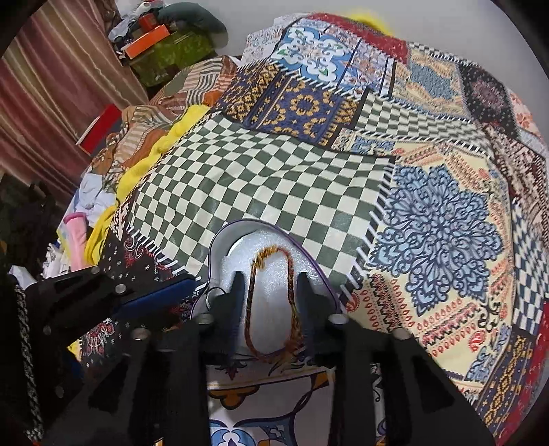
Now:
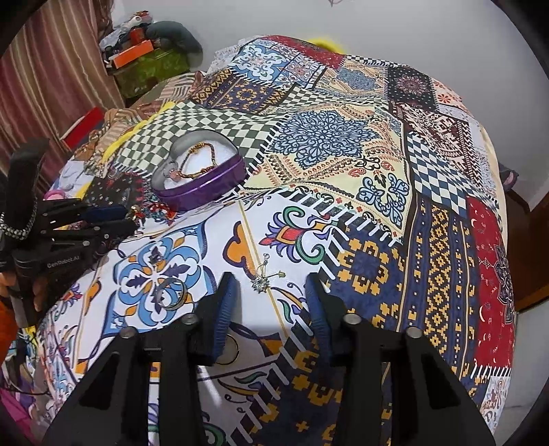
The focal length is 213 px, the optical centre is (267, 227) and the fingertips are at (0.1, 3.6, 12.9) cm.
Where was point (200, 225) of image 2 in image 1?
[287, 423]
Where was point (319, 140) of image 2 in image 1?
[437, 243]
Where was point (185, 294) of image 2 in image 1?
out of view
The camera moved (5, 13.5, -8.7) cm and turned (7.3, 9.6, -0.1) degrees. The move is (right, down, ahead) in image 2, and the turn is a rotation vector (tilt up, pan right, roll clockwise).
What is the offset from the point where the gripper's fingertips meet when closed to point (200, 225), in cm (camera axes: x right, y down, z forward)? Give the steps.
In image 1: (287, 423)
Lens distortion: too large to triangulate
Estimated depth ~ 15.9 cm
Right of the camera = (x - centre x) * depth / focal length = (200 - 267) * 15.9 / 213 = -5.0 cm
Down from the camera = (y - centre y) * depth / focal length = (225 - 227) * 15.9 / 213 = -0.1 cm
From the fingertips = (right, down, depth) - fingertips = (-5.0, -0.1, 15.9) - (0.1, 3.6, 12.9) = (-5.1, -3.7, 3.0) cm
Would closing now pinch that exact spot? no
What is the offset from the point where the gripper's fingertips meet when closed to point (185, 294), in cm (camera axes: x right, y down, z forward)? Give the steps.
In image 1: out of view, so can't triangulate
Estimated depth ~ 12.3 cm
Right of the camera ~ -5.2 cm
Down from the camera ~ 4.3 cm
From the fingertips = (right, down, depth) - fingertips = (-5.2, 4.3, 12.3) - (0.1, 3.6, 12.9) = (-5.3, 0.7, -0.6) cm
Would closing now pinch that exact spot? no
